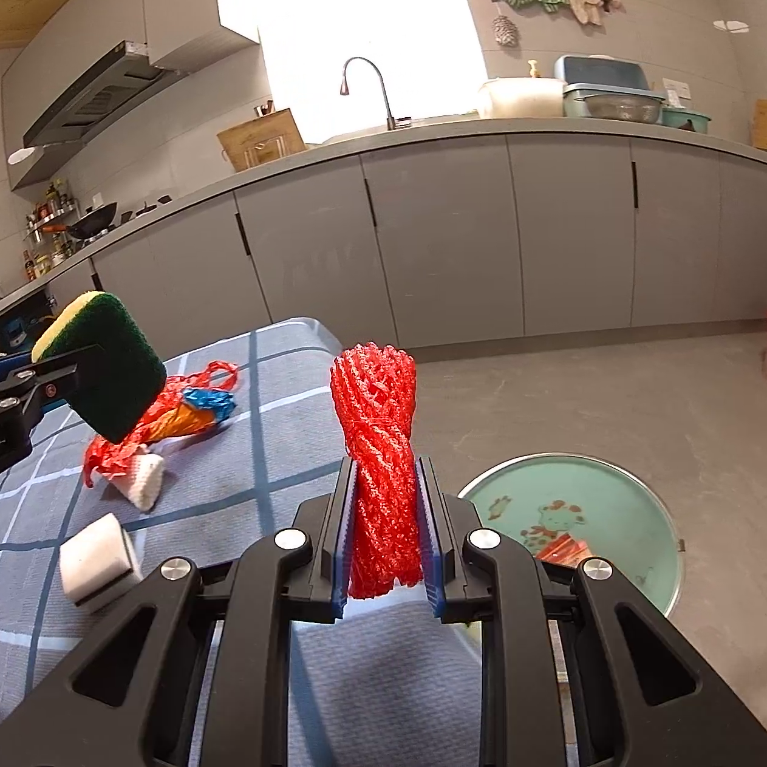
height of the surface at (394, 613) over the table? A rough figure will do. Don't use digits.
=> Zero centimetres
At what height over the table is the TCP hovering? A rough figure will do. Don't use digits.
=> Seven centimetres
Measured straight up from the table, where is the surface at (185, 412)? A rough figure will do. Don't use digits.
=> Three centimetres
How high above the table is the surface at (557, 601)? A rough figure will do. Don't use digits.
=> Nine centimetres
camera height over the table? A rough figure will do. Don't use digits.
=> Seventeen centimetres
